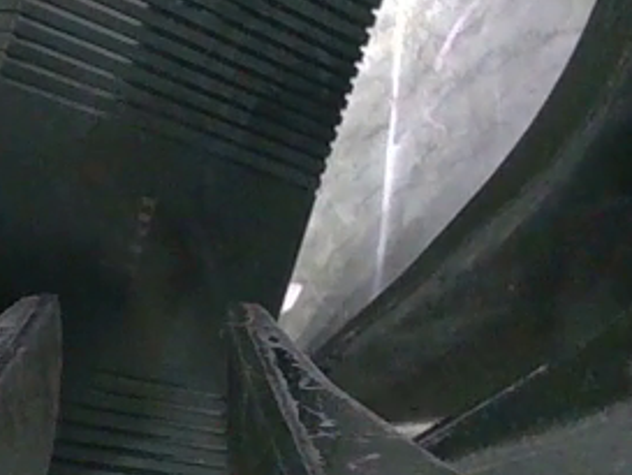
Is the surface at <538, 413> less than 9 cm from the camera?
No
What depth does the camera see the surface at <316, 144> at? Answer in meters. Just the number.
0.175
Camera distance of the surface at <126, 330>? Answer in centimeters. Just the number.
15.8
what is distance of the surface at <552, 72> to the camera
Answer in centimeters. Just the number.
25.6
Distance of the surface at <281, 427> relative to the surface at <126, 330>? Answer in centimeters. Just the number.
6.9
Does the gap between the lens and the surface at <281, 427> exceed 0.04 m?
Yes
